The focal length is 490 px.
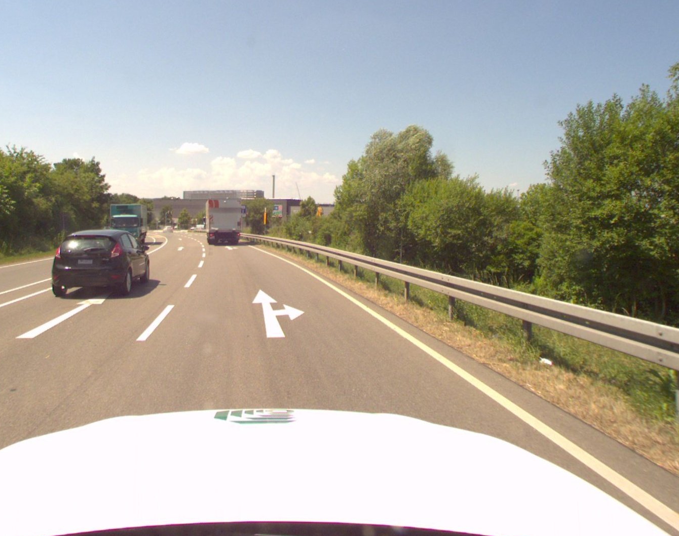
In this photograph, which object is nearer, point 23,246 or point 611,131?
point 611,131

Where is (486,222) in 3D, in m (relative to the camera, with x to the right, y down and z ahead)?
(7.58, -2.52, 28.56)

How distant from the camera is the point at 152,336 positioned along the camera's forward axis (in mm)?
6660

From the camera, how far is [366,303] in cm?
995

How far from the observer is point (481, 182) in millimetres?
28233

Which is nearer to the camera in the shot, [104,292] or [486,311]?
[486,311]

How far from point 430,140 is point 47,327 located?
36.3 metres

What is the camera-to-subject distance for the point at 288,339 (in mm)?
6697

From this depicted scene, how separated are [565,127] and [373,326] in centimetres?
1428

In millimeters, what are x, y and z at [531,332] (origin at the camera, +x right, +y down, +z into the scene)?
(2140, 717, 6376)

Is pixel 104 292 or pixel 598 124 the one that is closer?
pixel 104 292

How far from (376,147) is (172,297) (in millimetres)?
31088

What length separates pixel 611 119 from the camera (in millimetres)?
18398

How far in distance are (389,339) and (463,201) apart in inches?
840

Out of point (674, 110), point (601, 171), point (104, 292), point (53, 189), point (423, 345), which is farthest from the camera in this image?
point (53, 189)

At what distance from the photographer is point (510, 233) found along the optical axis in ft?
90.6

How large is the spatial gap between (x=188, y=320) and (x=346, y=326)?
252cm

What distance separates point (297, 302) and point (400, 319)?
2362 mm

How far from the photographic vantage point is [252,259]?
21575 millimetres

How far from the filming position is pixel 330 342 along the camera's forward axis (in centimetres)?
663

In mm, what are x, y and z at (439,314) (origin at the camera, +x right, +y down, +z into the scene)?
(1475, 707, 8381)

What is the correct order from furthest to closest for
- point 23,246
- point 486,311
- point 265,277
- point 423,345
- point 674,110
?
point 23,246 → point 674,110 → point 265,277 → point 486,311 → point 423,345

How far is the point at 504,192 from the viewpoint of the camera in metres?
28.9
